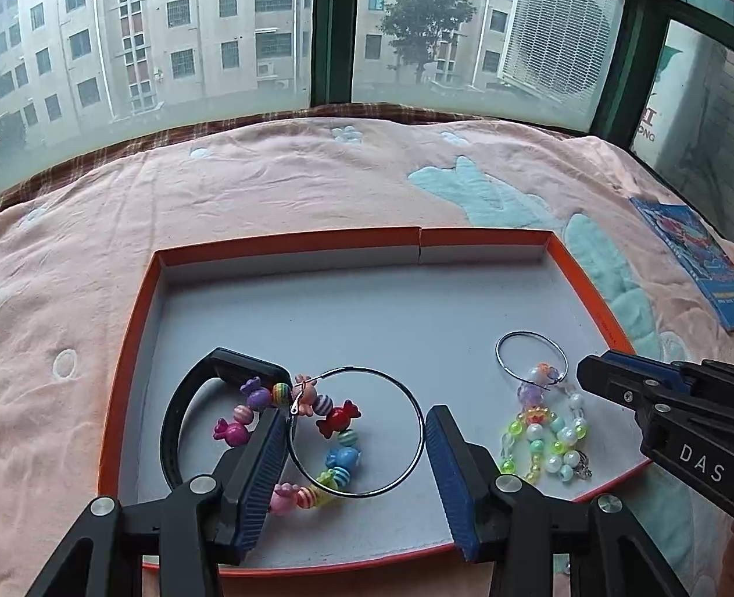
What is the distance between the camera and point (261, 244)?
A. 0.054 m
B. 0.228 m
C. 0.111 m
B
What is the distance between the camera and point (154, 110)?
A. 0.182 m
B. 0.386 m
B
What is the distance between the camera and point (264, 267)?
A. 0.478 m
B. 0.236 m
B
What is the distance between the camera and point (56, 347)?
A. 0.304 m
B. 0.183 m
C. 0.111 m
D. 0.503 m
B
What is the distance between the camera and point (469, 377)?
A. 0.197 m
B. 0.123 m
A
